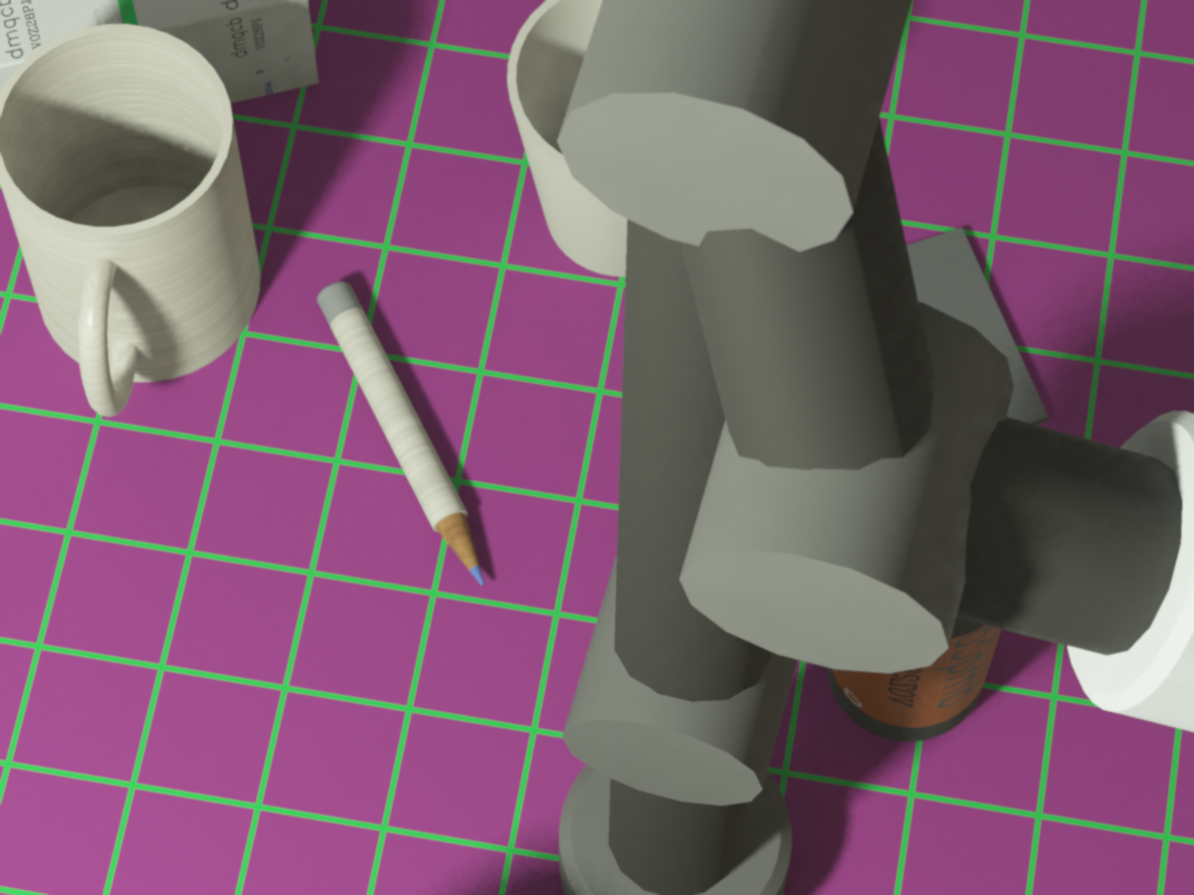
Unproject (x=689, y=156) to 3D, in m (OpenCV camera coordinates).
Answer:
(0.018, -0.056, 0.662)

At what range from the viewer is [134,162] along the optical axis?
4.130ft

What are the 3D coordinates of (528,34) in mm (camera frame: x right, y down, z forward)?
(-24, -145, 1198)

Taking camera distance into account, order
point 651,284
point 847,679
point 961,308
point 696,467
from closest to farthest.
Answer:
1. point 651,284
2. point 696,467
3. point 847,679
4. point 961,308

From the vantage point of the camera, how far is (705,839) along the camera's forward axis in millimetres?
1080

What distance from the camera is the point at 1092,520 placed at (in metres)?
0.74

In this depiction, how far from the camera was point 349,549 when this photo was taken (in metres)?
1.22

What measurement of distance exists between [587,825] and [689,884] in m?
0.04

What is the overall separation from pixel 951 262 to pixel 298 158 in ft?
0.81

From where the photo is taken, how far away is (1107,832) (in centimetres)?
117.8

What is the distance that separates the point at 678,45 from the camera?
647mm

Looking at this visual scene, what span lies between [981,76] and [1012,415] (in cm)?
14.4

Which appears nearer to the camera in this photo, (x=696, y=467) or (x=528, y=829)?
(x=696, y=467)

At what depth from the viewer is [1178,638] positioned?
74.0 centimetres

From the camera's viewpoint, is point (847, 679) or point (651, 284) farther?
point (847, 679)

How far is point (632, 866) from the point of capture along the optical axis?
1120mm

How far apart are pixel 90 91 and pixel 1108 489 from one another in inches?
22.12

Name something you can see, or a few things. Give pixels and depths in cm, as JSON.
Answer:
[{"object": "marker", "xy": [399, 421], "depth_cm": 122.6}]
